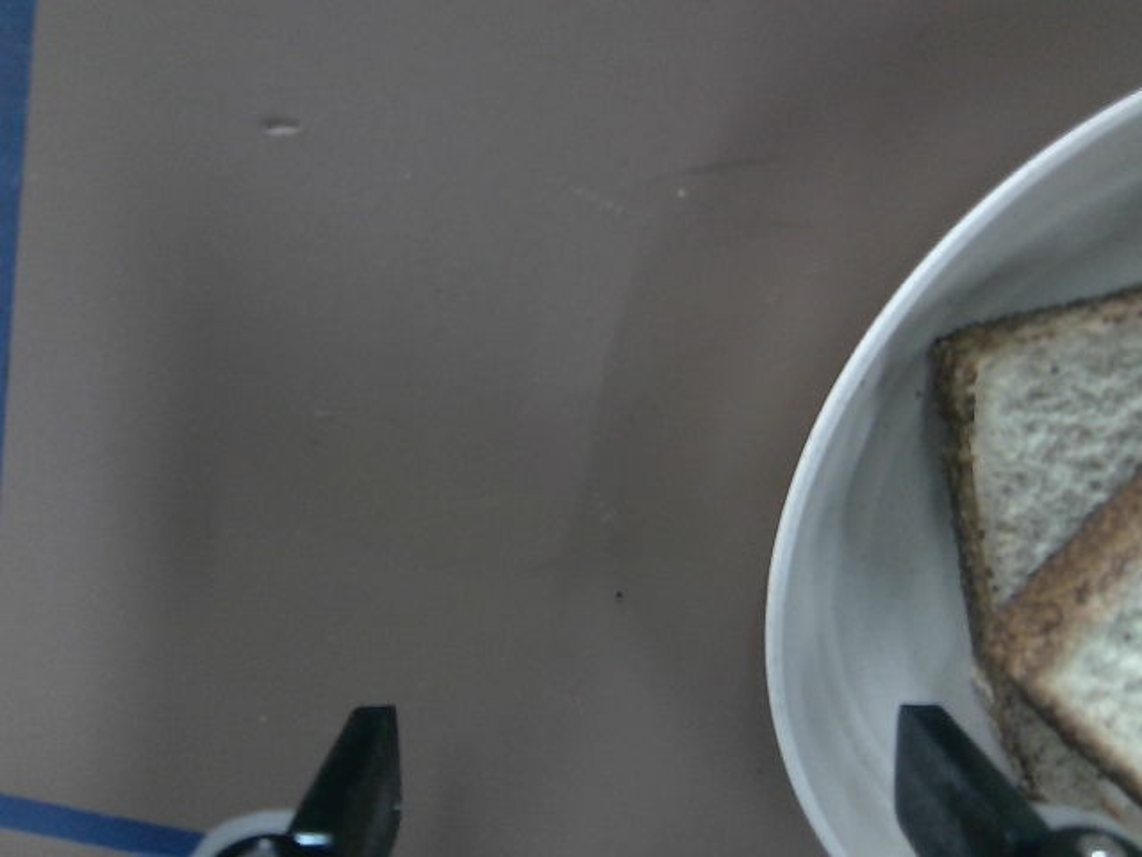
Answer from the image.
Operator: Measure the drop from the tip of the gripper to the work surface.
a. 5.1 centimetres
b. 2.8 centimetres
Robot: b.
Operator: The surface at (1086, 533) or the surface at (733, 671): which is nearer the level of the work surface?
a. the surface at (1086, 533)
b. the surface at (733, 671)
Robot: b.
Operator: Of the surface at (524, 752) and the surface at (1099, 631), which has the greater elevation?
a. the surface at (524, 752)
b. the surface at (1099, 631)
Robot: b.
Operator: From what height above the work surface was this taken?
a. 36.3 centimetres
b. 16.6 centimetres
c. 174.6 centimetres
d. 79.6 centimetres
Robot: b.
